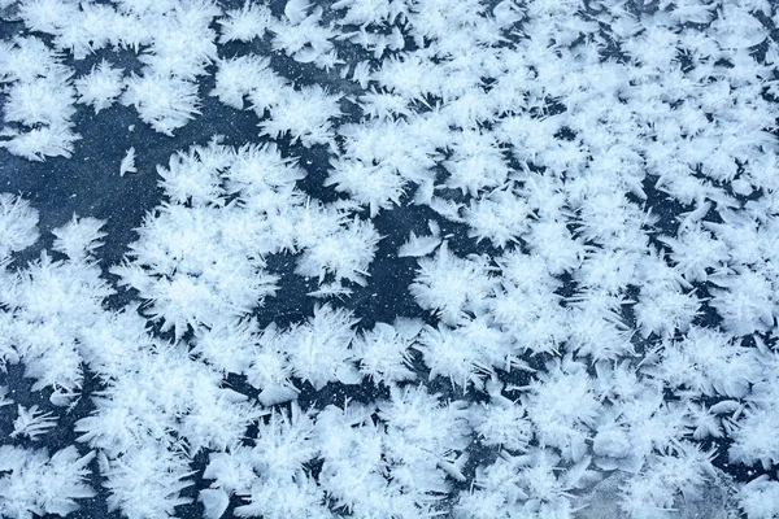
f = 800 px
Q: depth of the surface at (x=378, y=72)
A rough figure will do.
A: 62 cm.
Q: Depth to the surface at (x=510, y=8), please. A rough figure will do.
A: 65 cm.
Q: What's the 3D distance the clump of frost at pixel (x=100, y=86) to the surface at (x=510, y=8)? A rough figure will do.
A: 33 cm.
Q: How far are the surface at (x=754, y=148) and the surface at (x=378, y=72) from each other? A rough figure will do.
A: 30 cm.
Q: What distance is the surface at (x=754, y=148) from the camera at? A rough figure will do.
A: 61 cm.
